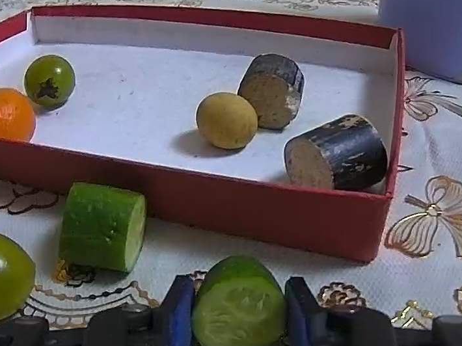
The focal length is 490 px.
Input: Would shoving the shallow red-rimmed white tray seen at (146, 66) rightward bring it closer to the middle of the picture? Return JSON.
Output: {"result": "yes"}
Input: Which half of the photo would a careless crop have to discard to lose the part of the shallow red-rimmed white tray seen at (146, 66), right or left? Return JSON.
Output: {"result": "left"}
